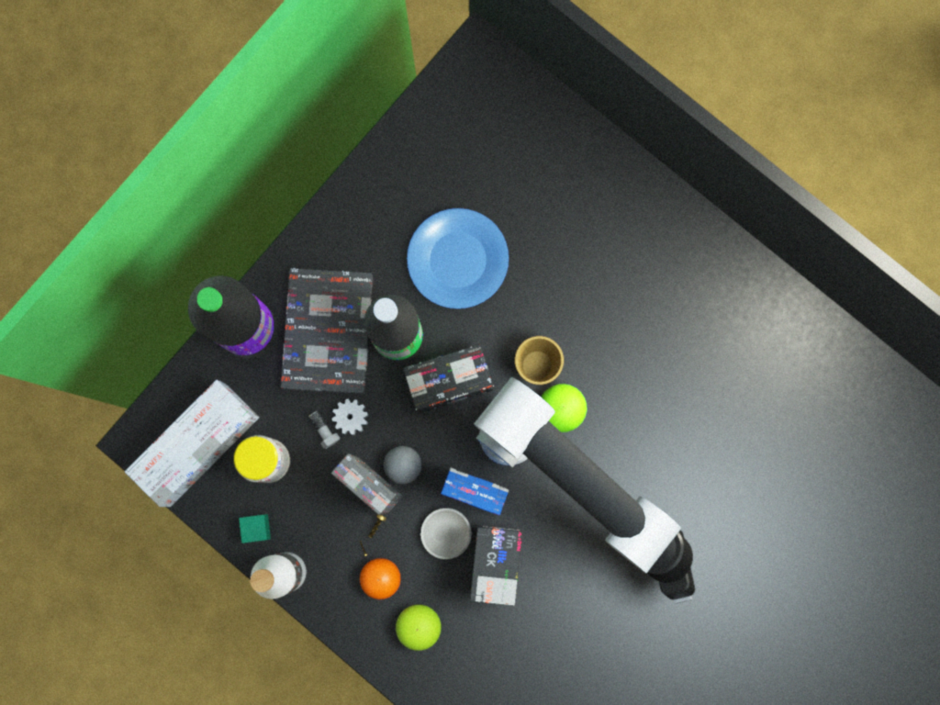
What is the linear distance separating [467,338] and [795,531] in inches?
22.66

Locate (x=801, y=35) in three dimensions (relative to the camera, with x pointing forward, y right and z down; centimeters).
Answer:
(302.1, 74.5, -71.2)

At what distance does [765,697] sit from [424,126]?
3.317 ft

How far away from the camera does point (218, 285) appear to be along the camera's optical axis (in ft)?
5.934

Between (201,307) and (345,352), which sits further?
(345,352)

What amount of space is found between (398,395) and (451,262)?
220 millimetres

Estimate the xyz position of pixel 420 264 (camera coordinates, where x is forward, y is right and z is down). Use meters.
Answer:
(2.069, -0.075, -0.135)

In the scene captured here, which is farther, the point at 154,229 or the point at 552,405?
the point at 154,229

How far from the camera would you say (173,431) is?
1.981 meters

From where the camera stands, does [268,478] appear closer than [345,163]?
Yes

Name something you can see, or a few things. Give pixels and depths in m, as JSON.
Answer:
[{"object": "box", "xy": [475, 491], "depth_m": 1.866}, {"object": "gear", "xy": [352, 422], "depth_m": 2.031}]

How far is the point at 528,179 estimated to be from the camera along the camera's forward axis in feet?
6.870

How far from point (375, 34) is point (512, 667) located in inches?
45.36

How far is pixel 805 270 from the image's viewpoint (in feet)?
6.690

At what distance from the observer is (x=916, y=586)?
6.625 ft

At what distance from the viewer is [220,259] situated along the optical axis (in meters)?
2.604

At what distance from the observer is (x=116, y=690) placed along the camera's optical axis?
287.0cm

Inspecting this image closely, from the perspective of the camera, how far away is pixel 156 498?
1970mm
